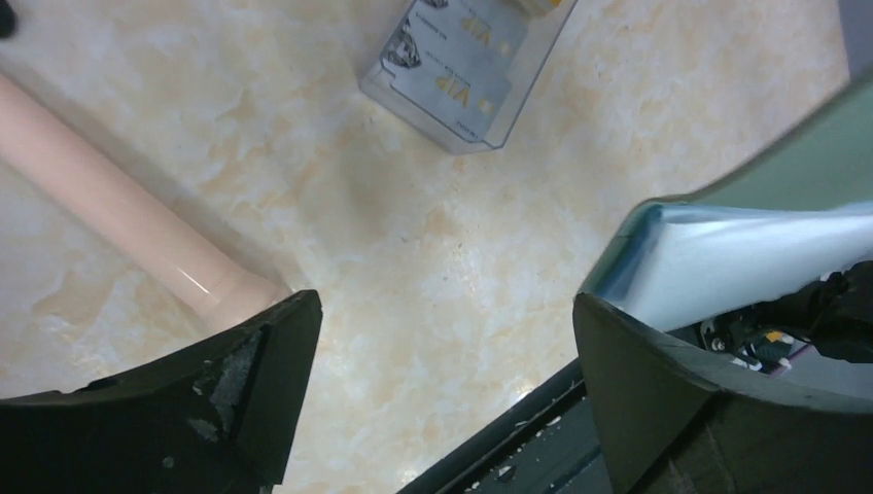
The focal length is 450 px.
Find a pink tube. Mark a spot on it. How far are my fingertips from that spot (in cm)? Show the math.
Where the fingertips would meet: pixel (443, 305), depth ≈ 14.9 cm
Pink tube: pixel (53, 156), depth ≈ 22.6 cm
Ahead = object depth - fingertip depth = 22.6 - 14.9 = 7.7 cm
Right of the fingertips ≈ -20.1 cm
Down from the fingertips ≈ -6.6 cm
Distance = √(ahead² + right² + down²) = √(7.7² + (-20.1)² + (-6.6)²) = 22.5 cm
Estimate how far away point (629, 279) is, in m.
0.15
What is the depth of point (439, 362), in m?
0.36
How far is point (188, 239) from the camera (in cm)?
25.4
